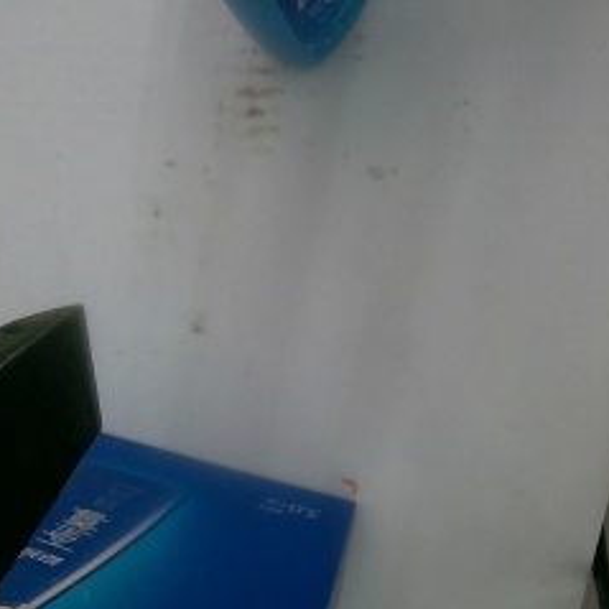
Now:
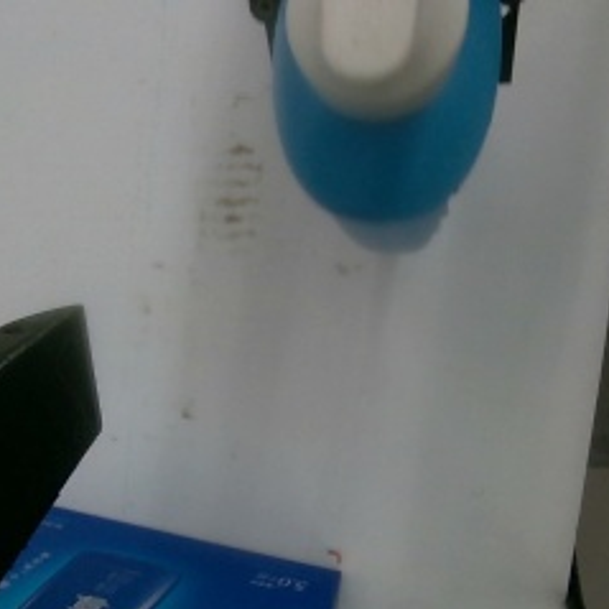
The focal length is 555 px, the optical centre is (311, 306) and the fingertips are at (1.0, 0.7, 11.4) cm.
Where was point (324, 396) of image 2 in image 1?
[348, 315]
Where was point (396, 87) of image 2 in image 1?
out of view
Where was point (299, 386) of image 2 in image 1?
[320, 302]
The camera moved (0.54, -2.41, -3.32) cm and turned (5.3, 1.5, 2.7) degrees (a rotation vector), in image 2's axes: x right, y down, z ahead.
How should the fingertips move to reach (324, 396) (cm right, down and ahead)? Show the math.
In image 1: (348, 315)
Lens distortion: small
With the camera's turn undone = (348, 315) rotated by (-5.3, -1.5, -2.7) degrees = (335, 365)
Parallax in y = 365 − 396 = -31 px
Pixels from centre = 365 − 306 = 59 px
Depth = (focal length × move down − pixels from centre × move ahead) / parallax = (555 × (-2.41) − 59 × (-3.32)) / (-31) = (-1337.55 − (-195.88)) / (-31) = -1141.67 / (-31) = 36.8 cm
Right of the camera = (x − centre x) × depth / focal length = (324 − 311) × 36.8 / 555 = 0.9 cm
Down from the camera = (y − centre y) × depth / focal length = (396 − 306) × 36.8 / 555 = 6.0 cm
From the fingertips = (right, down, depth) − fingertips = (0.9, 6.0, 36.8) − (1.0, 0.7, 11.4) = (-0.1, 5.3, 25.4) cm
Is that point where the fingertips would close? no
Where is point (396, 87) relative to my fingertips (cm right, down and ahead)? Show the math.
In image 1: out of view, so can't triangulate
Depth by eye ≈ 9.6 cm
Right of the camera = (x − centre x) × depth / focal length = (396 − 311) × 9.6 / 555 = 1.5 cm
Down from the camera = (y − centre y) × depth / focal length = (87 − 306) × 9.6 / 555 = -3.8 cm
From the fingertips = (right, down, depth) − fingertips = (1.5, -3.8, 9.6) − (1.0, 0.7, 11.4) = (0.5, -4.5, -1.8) cm
Is that point where the fingertips would close? no
